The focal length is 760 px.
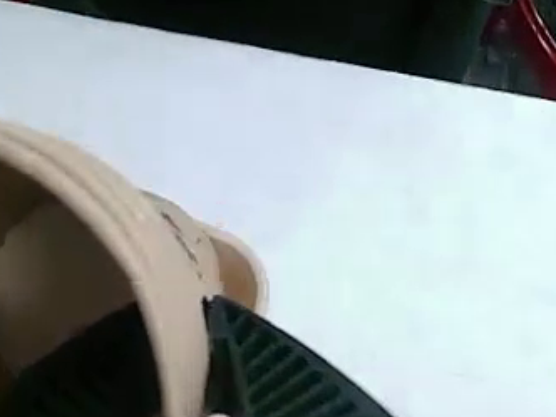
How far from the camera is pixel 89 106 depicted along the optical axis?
0.426 meters

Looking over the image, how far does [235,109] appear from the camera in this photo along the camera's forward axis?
1.400 feet

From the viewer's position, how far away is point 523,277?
390 millimetres

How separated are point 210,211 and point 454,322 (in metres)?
0.133

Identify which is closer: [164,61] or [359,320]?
[359,320]

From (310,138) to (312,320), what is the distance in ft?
0.344

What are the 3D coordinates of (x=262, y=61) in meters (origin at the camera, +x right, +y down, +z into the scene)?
(-0.009, -0.086, 0.442)

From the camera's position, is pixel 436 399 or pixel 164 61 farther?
pixel 164 61

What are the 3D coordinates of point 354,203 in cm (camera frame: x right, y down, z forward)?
(4.0, -0.3, 40.5)

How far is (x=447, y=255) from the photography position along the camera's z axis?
395mm

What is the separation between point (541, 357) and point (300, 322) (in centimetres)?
11.3

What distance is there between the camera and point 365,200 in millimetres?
406

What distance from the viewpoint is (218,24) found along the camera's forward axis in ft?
2.215

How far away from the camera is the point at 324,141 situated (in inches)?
16.52

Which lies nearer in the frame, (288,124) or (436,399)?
(436,399)

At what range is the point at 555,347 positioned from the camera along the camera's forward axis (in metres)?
0.375

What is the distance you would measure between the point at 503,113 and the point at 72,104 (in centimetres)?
24.1

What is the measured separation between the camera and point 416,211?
40.4cm

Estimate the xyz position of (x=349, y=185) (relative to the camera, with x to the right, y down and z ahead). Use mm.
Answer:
(38, -13, 410)

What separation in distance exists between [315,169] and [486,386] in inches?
5.36

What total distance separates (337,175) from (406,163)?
37mm
